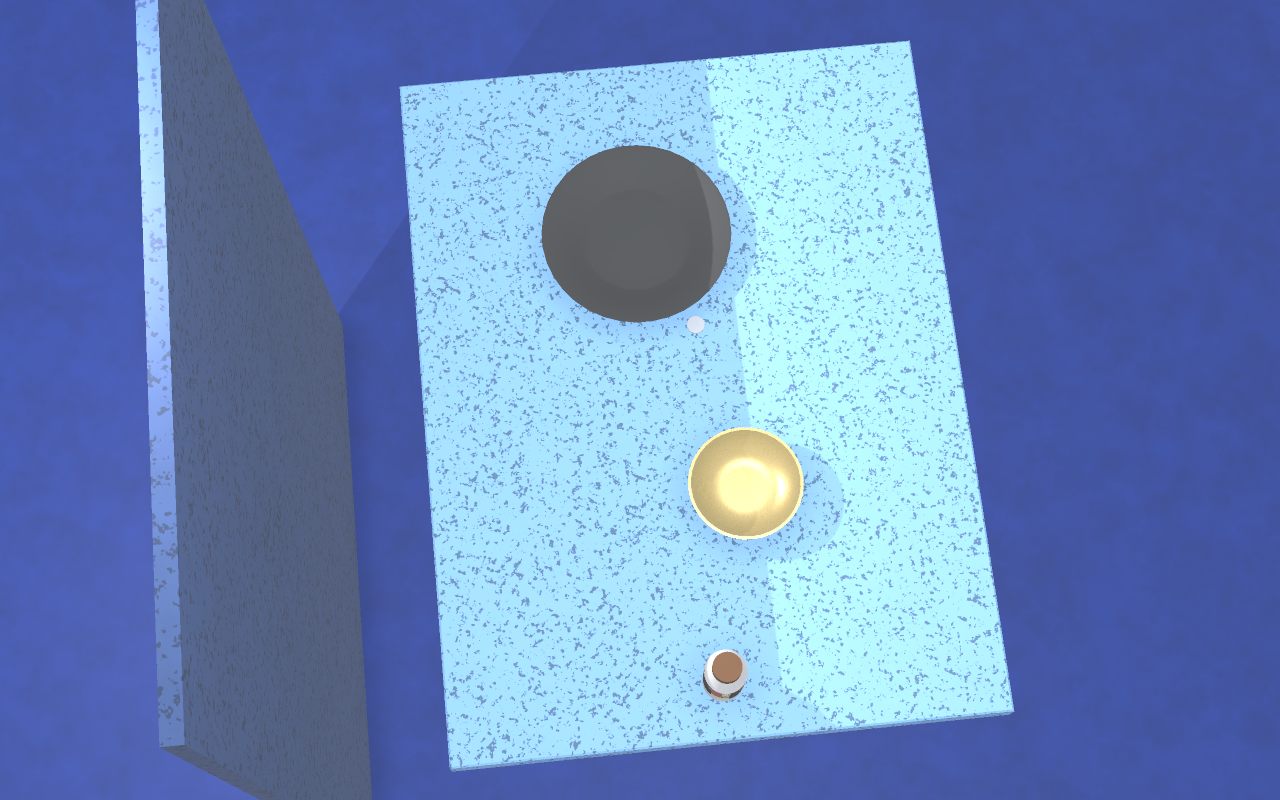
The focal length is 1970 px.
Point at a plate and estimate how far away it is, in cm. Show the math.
Position in the image: (636, 233)
Opposite edges: (542, 233), (730, 233)
Size in pixels = 730 - 542 = 188 px
Real size ≈ 20.5 cm
Depth = focal length · real size / size in pixels = 1970 · 20.5 / 188 = 214.8 cm
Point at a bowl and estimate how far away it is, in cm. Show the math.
Position in the image: (745, 483)
Opposite edges: (688, 483), (802, 483)
Size in pixels = 802 - 688 = 114 px
Real size ≈ 12.0 cm
Depth = focal length · real size / size in pixels = 1970 · 12.0 / 114 = 207.4 cm
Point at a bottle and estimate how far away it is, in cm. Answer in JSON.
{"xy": [724, 675], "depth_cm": 194.6}
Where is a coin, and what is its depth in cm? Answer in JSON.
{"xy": [695, 324], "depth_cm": 214.1}
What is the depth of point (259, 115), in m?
3.10
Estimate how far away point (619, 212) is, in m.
2.18
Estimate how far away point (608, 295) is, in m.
2.14
